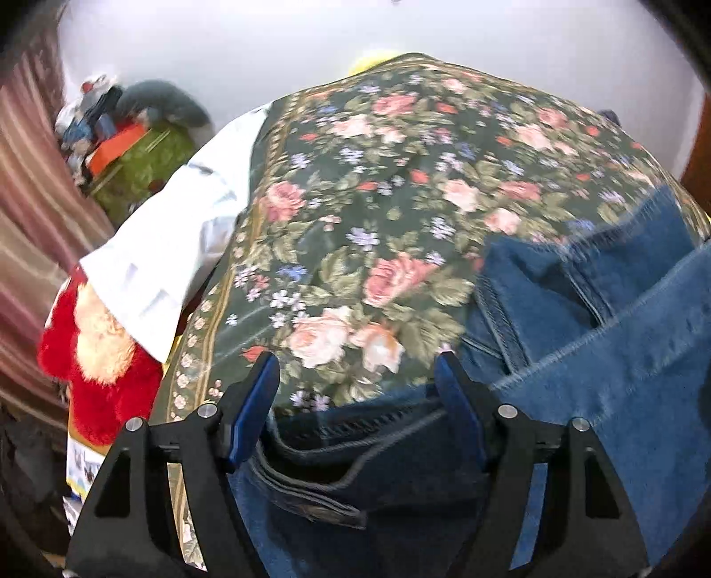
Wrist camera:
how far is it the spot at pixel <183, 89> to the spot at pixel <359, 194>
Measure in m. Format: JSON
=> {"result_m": 1.331}
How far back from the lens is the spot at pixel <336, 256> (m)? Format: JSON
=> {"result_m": 0.241}
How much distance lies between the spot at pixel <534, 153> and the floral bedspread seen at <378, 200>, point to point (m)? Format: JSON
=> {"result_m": 0.236}
